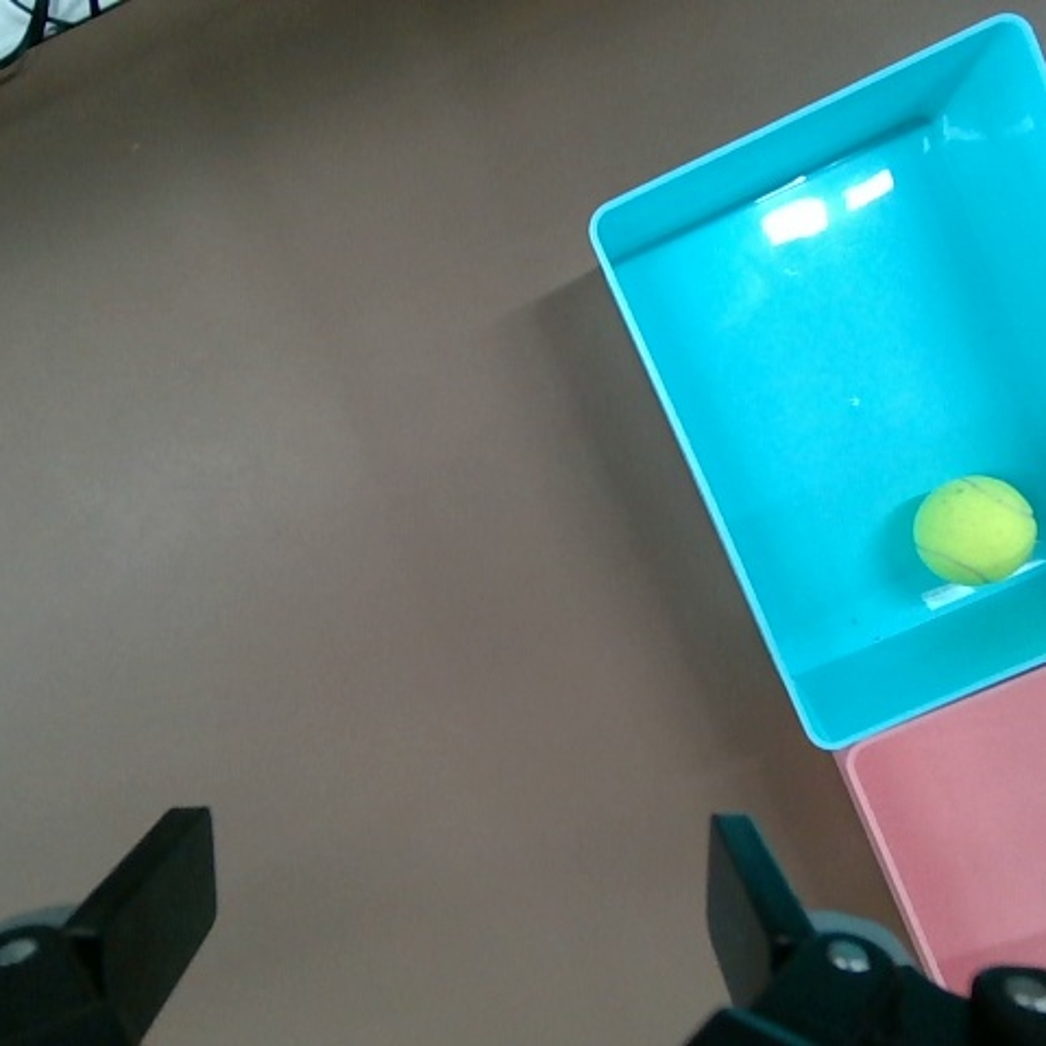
Question: Determine the physical width of the tennis ball @ <977, 528>. (in centimetres)
Answer: 6.5

Question: How much distance separates the camera from the blue bin @ <879, 303>, in centimetres?
Answer: 53.5

Question: At what distance from the camera does the tennis ball @ <977, 528> appear, in centimetres?
Answer: 48.6

Question: How far back from the lens is the pink bin @ <1038, 816>, in centimetres?
Answer: 55.6

